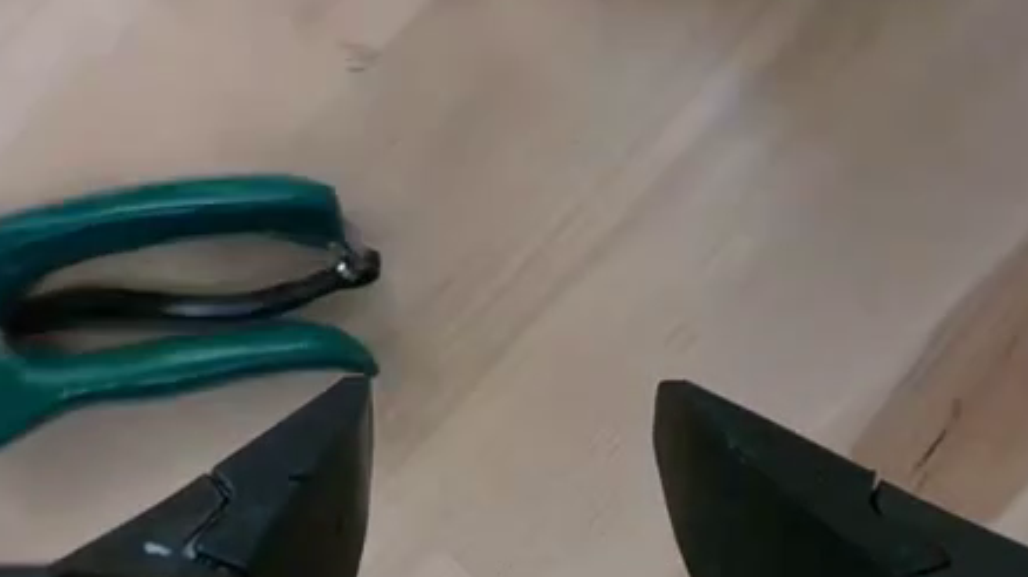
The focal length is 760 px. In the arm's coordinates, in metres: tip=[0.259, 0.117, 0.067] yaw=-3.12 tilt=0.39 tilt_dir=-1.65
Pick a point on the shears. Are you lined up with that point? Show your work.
Shears: at (43, 313)
Going straight down, the gripper lands at: (478, 388)
Error right in the image ≈ -0.098 m
Error up in the image ≈ 0.018 m
Image right, in the arm's axes = (cos(yaw), sin(yaw)) = (cos(-3.12), sin(-3.12)) = (-1.000, -0.022)
Image up, in the arm's axes = (-sin(yaw), cos(yaw)) = (0.022, -1.000)
Move = error right × image right + error up × image up = -0.098 × (-1.000, -0.022) + 0.018 × (0.022, -1.000) = (0.098, -0.016) m
Target = tip + move = (0.259, 0.117) + (0.098, -0.016) = (0.357, 0.101) m
Length of the move = √(0.098² + (-0.016)²) = 0.099 m
Lined up (within 0.02 m)? 0.099 ≥ 0.02, so no
